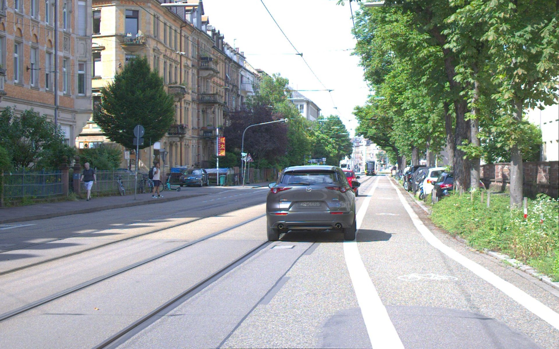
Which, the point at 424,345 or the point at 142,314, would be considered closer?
the point at 424,345

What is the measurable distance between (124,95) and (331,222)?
50.8m

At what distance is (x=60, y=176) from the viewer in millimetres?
41796

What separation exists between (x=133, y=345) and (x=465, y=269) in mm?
7476

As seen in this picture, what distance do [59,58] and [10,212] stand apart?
28.9 meters

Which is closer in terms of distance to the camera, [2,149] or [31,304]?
[31,304]

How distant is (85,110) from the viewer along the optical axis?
2473 inches

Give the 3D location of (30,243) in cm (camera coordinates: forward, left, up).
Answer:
(1989, 493, -143)

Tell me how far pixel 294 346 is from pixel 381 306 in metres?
2.65

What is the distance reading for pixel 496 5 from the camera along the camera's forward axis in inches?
816

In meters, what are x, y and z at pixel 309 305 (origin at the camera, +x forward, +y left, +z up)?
(10.88, -0.34, -1.46)

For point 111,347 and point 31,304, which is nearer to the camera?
point 111,347

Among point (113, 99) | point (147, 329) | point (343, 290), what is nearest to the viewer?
point (147, 329)

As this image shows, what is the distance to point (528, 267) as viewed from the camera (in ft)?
48.1

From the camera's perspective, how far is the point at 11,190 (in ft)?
115

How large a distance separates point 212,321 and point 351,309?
65.0 inches

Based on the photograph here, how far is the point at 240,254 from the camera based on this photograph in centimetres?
1724

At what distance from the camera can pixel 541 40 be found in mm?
19243

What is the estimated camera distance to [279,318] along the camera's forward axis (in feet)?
32.7

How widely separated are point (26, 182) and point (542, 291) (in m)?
30.3

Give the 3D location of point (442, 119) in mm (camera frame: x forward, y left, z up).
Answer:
(50382, -8310, 2575)

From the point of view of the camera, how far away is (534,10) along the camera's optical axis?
19618mm

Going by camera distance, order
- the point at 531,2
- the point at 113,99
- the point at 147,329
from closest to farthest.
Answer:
the point at 147,329
the point at 531,2
the point at 113,99
